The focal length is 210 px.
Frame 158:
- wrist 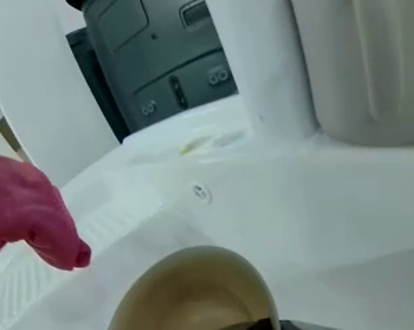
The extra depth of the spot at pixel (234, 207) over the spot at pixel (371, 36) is 12 cm.
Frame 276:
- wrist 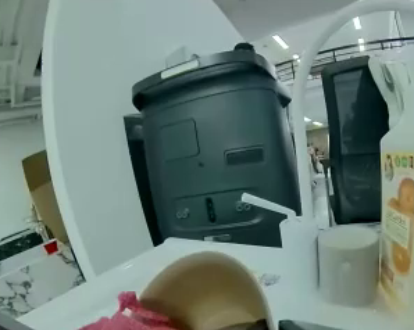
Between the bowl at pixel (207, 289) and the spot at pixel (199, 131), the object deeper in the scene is the spot at pixel (199, 131).
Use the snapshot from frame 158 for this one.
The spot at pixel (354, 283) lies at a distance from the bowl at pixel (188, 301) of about 12 cm.
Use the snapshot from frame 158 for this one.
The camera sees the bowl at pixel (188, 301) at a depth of 12 cm.
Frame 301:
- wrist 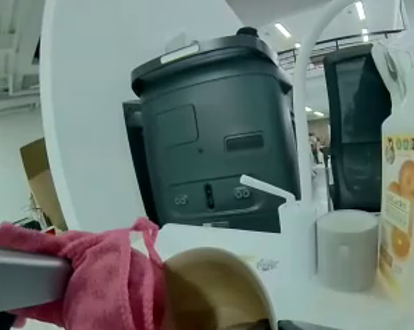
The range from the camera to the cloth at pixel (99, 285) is 13 cm.
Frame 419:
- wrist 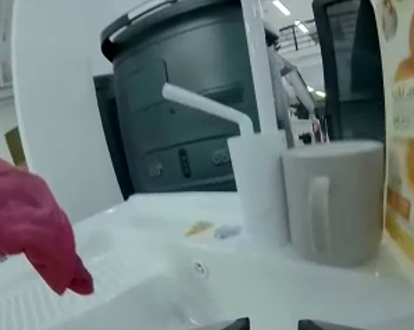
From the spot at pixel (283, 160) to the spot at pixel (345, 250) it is 9 cm.
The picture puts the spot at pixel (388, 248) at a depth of 11 cm.
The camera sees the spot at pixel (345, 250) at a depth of 12 cm.
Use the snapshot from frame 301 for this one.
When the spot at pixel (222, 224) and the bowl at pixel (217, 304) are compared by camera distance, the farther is the spot at pixel (222, 224).
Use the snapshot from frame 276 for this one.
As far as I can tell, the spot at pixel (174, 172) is 77 cm from the camera.
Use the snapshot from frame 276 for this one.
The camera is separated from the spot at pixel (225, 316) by 11 cm.
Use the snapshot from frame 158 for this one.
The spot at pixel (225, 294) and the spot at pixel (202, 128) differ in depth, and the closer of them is the spot at pixel (225, 294).
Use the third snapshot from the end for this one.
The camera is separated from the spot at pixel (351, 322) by 16 cm.
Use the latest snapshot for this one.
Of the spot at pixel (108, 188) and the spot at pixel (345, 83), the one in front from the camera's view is the spot at pixel (345, 83).
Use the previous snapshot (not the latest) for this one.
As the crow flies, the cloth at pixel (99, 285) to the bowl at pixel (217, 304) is 8 cm.
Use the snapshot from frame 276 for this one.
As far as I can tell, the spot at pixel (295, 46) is 527 cm from the camera.
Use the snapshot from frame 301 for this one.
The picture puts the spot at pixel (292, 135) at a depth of 71 cm.
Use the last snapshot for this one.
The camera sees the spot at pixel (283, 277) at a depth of 16 cm.
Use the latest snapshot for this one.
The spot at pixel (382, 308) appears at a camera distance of 9 cm.
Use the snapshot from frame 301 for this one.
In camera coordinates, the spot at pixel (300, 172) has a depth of 26 cm.
